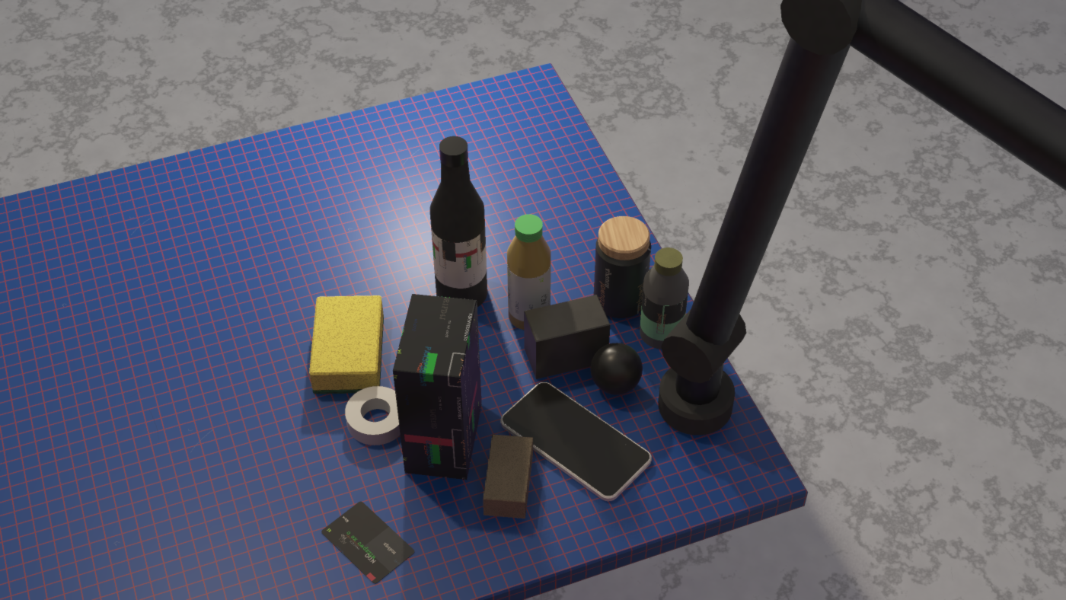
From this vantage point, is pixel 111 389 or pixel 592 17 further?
pixel 592 17

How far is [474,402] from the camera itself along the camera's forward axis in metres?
1.539

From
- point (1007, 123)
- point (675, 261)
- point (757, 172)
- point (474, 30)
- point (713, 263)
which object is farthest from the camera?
point (474, 30)

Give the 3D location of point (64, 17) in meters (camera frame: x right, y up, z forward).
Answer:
(-1.058, 0.637, 3.316)

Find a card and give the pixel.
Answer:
(368, 542)

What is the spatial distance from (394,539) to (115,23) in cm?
215.9

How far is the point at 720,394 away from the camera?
5.147ft

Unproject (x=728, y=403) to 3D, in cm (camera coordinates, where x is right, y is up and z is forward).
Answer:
(20.8, -11.0, 156.2)

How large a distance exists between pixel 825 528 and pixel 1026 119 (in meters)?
1.455

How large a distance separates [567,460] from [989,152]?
1.788 metres

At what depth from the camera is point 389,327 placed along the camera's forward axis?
1678mm

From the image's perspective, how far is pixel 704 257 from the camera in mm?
2823

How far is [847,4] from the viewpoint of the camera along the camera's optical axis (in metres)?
1.097

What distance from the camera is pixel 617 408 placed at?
1.601 metres

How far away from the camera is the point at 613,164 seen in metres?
2.994

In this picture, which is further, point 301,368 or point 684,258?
point 684,258

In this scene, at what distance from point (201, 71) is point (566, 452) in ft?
6.299

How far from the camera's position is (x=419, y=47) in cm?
324.4
